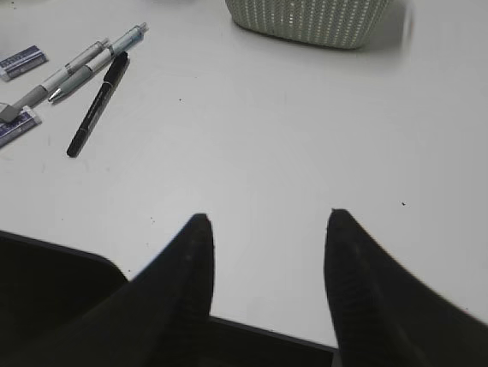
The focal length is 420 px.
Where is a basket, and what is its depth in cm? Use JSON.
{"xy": [326, 6], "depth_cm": 43.6}
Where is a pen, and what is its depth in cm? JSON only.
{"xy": [113, 76], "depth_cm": 44.1}
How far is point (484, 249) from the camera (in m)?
0.356
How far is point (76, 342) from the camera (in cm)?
6.3
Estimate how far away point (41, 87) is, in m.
0.423
